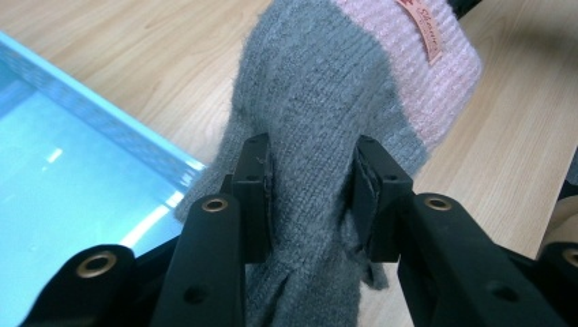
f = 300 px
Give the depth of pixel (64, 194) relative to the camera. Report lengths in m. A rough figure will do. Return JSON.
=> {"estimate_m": 0.23}
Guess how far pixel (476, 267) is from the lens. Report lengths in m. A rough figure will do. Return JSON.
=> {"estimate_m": 0.05}
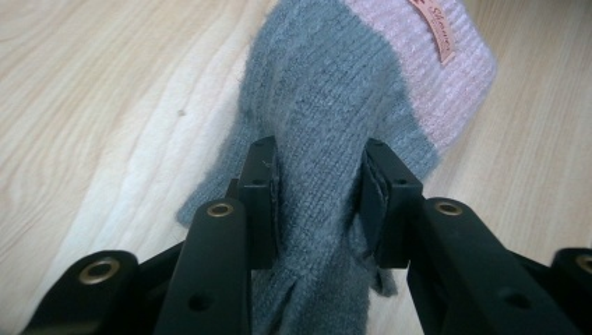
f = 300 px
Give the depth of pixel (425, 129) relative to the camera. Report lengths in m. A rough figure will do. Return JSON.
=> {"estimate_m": 0.10}
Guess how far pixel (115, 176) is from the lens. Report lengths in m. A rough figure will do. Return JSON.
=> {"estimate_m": 0.16}
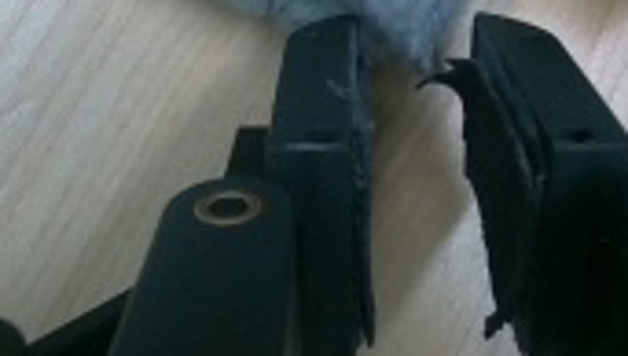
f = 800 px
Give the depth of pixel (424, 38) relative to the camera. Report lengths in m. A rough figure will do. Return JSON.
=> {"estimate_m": 0.09}
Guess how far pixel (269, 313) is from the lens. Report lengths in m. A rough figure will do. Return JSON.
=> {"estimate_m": 0.06}
